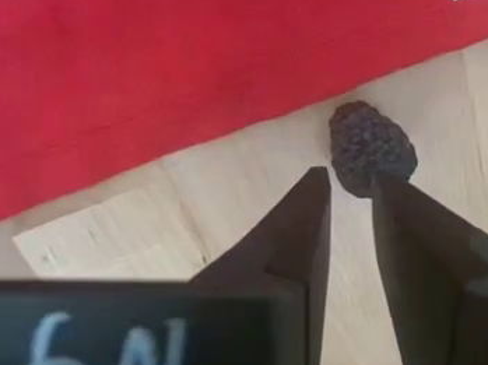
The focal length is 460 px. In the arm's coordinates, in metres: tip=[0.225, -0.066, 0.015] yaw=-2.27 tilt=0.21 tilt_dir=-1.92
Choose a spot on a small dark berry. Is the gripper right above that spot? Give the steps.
Small dark berry: pixel (371, 147)
Going straight down, the gripper lands at: (338, 175)
Offset right in the picture ≈ 0.009 m
Offset up in the picture ≈ 0.006 m
Picture right, in the arm's axes = (cos(yaw), sin(yaw)) = (cos(-2.27), sin(-2.27)) = (-0.644, -0.765)
Picture up, in the arm's axes = (-sin(yaw), cos(yaw)) = (0.765, -0.644)
Move = offset right × picture right + offset up × picture up = 0.009 × (-0.644, -0.765) + 0.006 × (0.765, -0.644) = (-0.001, -0.011) m
Target = tip + move = (0.225, -0.066) + (-0.001, -0.011) = (0.224, -0.077) m
Distance to move = √((-0.001)² + (-0.011)²) = 0.011 m
Lined up (within 0.02 m)? 0.011 < 0.02, so yes
